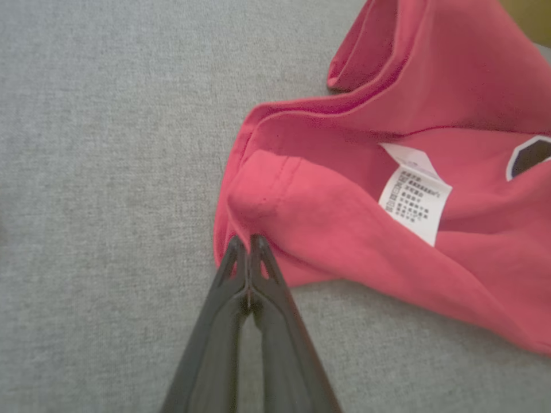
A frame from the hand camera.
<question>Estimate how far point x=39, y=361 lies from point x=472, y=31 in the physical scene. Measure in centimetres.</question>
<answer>19.7 cm</answer>
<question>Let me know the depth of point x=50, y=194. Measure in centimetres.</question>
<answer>9.9 cm</answer>
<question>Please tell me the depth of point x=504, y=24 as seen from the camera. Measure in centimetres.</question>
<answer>12.0 cm</answer>
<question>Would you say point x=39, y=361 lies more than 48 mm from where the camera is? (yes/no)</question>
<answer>yes</answer>
